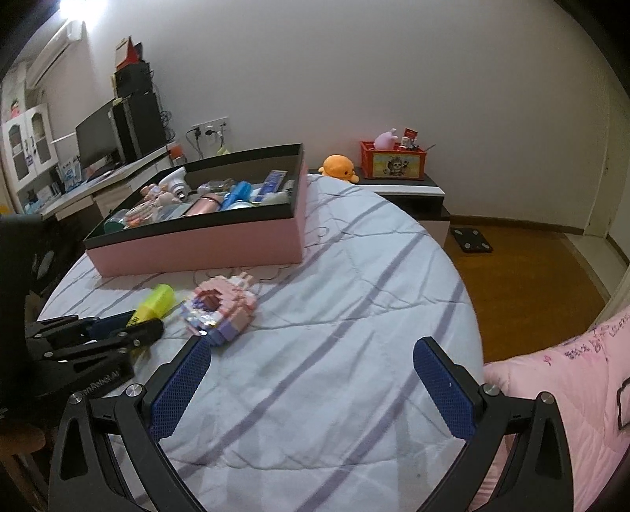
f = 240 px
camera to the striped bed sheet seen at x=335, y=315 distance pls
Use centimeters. 16.8
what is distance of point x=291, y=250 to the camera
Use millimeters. 210
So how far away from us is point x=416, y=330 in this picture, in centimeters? 15.0
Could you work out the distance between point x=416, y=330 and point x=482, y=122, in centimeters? 163.4
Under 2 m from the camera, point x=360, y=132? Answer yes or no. yes
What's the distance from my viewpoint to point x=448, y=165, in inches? 49.1
